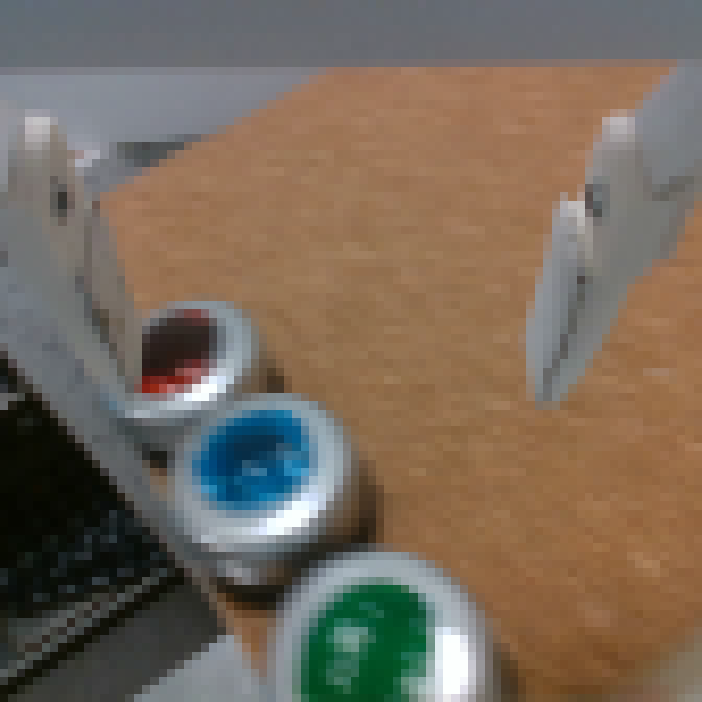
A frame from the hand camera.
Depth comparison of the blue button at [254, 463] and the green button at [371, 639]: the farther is the blue button.
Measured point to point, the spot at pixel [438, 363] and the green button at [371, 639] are 5.7 inches apart.
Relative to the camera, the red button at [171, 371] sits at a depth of 13.5 inches.
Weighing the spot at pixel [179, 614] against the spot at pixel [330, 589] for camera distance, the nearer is the spot at pixel [330, 589].
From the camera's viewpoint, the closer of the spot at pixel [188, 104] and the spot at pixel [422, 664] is the spot at pixel [422, 664].
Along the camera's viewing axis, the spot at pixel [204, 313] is 14.2 inches out.
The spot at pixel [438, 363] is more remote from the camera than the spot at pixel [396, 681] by 5.1 inches.
